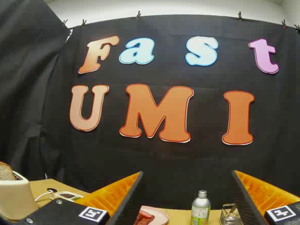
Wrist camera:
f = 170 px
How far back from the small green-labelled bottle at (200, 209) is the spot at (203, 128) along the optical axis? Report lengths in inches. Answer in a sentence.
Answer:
I'd say 14.5 inches.
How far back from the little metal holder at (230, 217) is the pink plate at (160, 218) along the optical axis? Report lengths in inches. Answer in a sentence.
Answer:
I'd say 4.5 inches.
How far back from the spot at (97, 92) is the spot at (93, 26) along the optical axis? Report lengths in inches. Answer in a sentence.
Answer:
I'd say 10.2 inches.
